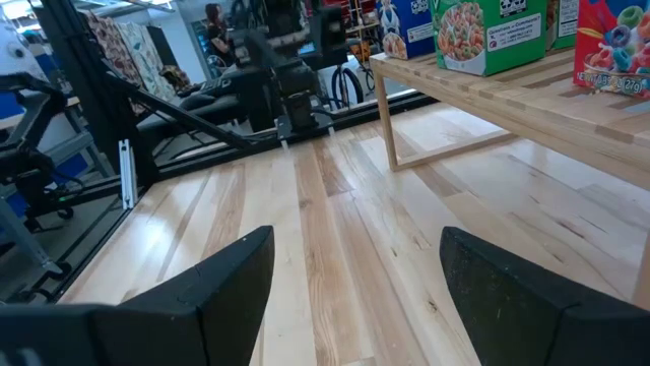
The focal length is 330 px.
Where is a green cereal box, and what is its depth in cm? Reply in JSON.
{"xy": [489, 31], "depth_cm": 20.2}
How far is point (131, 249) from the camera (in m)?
0.50
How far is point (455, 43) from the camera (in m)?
0.24
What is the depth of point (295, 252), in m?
0.39
